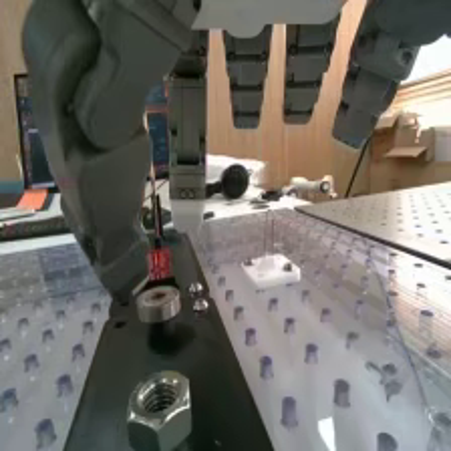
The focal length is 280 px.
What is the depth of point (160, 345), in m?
0.142
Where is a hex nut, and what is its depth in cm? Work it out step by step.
Position in the image: (158, 413)
Opposite edges: (127, 410), (190, 410)
Apparent size = 190 - 127 = 63 px
True size: about 1.9 cm
Distance from the camera = focal length * true size / apparent size = 280 * 1.9 / 63 = 8.4 cm
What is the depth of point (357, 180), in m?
3.028
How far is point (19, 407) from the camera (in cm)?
12.5
